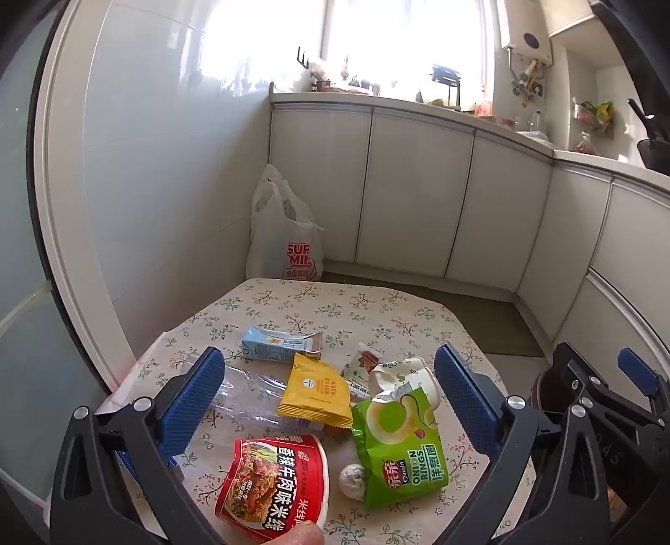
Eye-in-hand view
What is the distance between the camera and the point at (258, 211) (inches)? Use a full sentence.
The point at (258, 211) appears at a camera distance of 33.8 in.
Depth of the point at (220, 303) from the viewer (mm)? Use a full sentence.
The camera is separated from the point at (220, 303) by 481 mm.
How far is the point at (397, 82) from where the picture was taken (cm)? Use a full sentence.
The distance from the camera to the point at (397, 82) is 114.8 cm.
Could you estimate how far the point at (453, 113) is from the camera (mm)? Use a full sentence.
The point at (453, 113) lies at roughly 723 mm from the camera.
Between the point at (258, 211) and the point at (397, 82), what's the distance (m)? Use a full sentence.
distance from the point at (258, 211) to the point at (397, 82) is roughly 1.140 m
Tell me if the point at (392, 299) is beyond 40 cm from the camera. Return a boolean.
true
